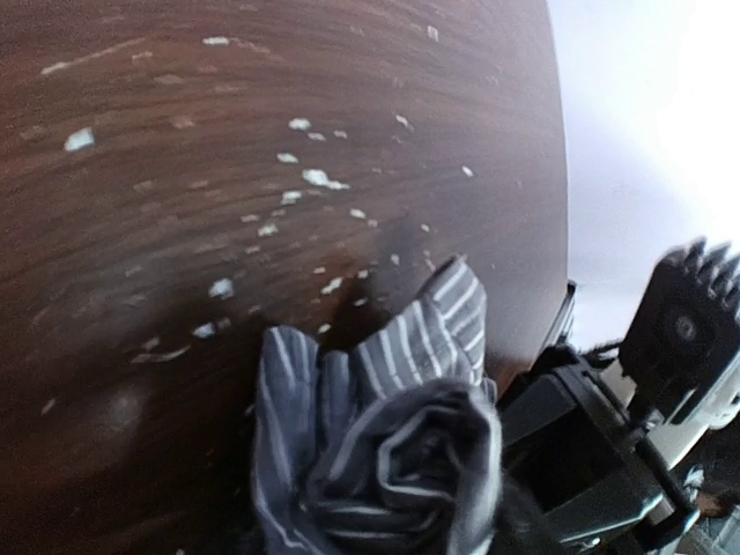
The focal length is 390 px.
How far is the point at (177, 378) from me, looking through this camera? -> Around 7.1 cm.
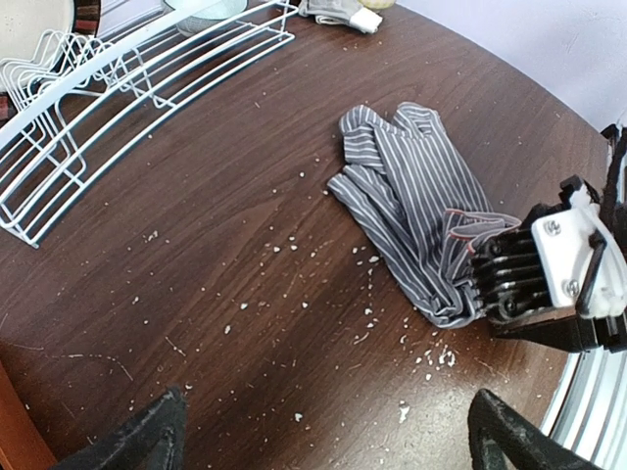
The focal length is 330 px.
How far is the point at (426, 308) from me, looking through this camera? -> Around 21.6 cm.
